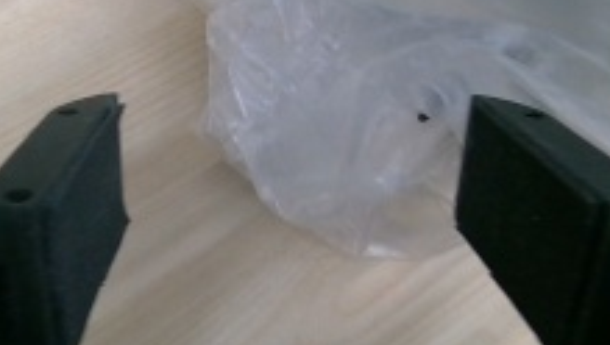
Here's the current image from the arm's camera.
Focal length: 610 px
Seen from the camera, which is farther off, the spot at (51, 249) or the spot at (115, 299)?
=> The spot at (115, 299).
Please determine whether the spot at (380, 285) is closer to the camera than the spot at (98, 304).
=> Nope.
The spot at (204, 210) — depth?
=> Approx. 16.4 cm.
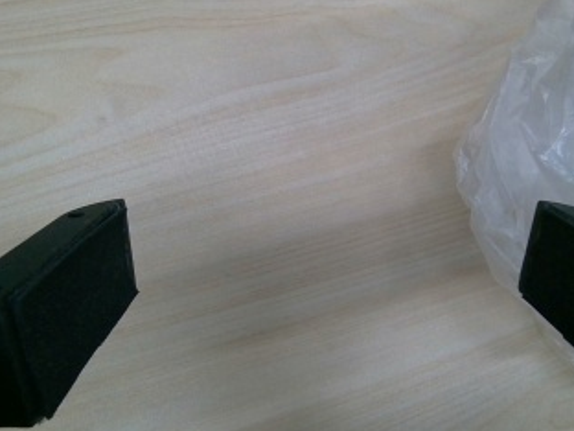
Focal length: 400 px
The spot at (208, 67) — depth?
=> Approx. 16.5 cm.
